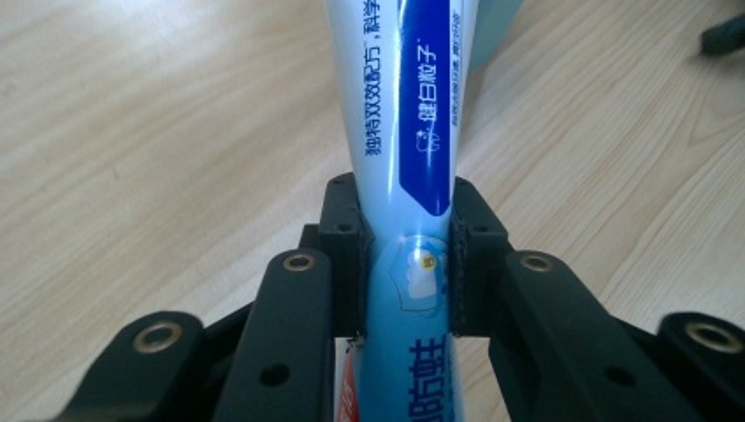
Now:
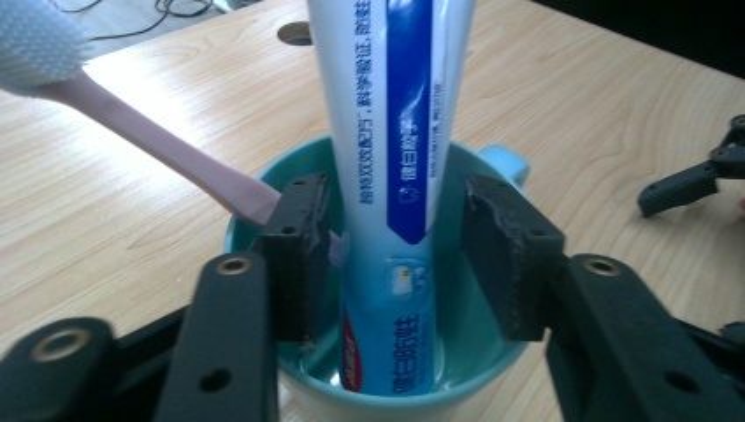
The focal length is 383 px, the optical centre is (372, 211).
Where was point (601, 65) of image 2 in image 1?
out of view
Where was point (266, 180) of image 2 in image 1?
out of view
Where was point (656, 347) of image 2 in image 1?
on the gripper
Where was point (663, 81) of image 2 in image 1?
out of view
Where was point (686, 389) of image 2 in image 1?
on the gripper
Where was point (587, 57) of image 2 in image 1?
out of view
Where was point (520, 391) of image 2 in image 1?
[543, 73]
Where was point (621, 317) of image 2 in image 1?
on the gripper
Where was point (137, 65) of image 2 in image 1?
out of view
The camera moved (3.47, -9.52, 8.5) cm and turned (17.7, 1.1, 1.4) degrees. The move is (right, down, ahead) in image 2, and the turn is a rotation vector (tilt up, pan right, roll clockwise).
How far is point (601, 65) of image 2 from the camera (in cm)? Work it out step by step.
In image 1: out of view, so can't triangulate
Depth by eye ≈ 36.0 cm
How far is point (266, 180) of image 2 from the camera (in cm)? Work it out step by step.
In image 1: out of view, so can't triangulate
Depth by eye ≈ 10.6 cm
